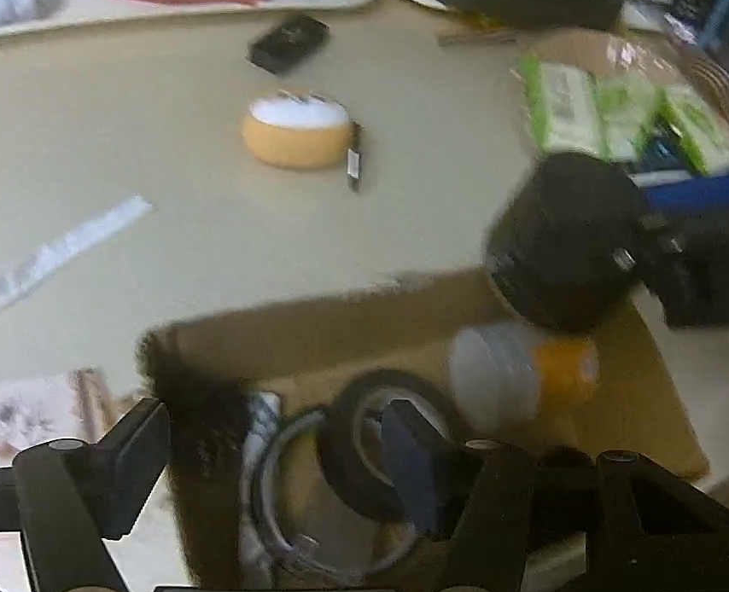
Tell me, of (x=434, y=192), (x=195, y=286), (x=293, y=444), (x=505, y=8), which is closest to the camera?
(x=293, y=444)

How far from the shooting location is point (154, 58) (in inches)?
16.73

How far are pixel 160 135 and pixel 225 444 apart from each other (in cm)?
21.5

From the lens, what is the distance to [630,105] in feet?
1.486

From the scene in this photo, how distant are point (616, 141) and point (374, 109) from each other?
0.182 meters

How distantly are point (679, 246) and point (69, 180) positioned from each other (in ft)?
1.116

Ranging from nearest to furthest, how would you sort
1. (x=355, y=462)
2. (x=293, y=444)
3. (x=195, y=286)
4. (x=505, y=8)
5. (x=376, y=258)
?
(x=355, y=462) → (x=293, y=444) → (x=195, y=286) → (x=376, y=258) → (x=505, y=8)

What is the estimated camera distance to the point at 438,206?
410mm

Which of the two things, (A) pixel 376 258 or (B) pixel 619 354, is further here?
(A) pixel 376 258

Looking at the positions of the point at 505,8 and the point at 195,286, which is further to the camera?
the point at 505,8

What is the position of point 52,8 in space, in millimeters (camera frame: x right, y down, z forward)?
(-244, -231, 426)

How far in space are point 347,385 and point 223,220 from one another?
135mm

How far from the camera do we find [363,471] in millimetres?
264

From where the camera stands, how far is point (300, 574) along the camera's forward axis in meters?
0.252

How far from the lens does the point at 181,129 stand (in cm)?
39.4

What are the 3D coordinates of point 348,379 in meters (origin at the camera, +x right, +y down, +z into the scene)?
(-0.008, 0.042, 0.322)

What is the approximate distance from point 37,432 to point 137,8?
0.347 m

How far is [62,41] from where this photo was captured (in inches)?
16.36

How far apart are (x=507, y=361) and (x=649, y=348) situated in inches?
2.86

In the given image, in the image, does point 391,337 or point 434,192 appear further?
point 434,192

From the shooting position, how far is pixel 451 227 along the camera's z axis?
1.321ft

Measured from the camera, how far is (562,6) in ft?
1.651

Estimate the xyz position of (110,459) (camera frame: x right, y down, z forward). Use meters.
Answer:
(-0.044, 0.029, 0.103)
